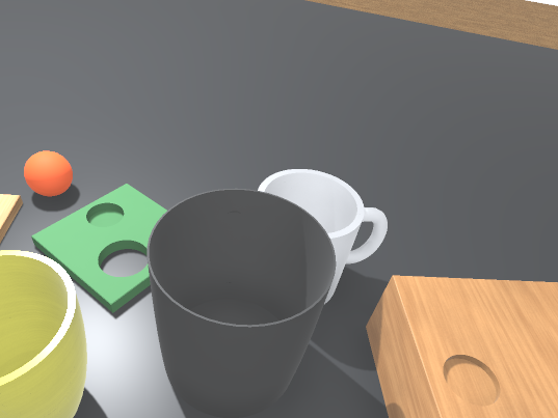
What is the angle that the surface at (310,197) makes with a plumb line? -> ~0 degrees
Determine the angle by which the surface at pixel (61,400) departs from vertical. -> ~8 degrees
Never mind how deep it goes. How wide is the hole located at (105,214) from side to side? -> ~3.1cm
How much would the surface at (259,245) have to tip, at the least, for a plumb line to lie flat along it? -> ~1 degree
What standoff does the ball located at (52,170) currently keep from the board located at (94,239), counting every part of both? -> ~2.9cm
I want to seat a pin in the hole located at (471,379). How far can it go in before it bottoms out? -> ~0.4cm
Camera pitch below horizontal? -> ~40 degrees
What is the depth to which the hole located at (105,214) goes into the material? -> ~0.8cm
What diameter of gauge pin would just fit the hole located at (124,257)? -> ~3.9cm
